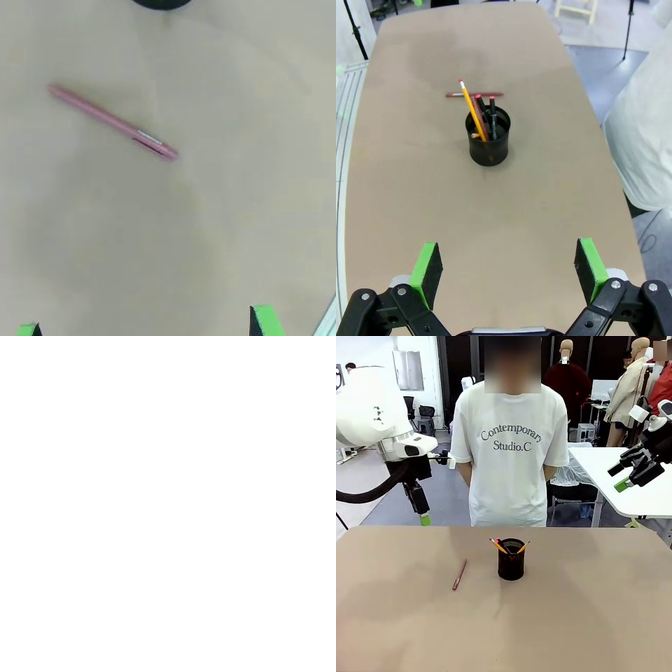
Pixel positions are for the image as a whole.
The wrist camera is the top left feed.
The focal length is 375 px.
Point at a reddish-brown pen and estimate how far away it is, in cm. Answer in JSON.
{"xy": [114, 121], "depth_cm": 35.0}
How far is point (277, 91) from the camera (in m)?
0.352
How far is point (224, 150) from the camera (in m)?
0.364
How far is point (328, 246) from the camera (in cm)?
39.2
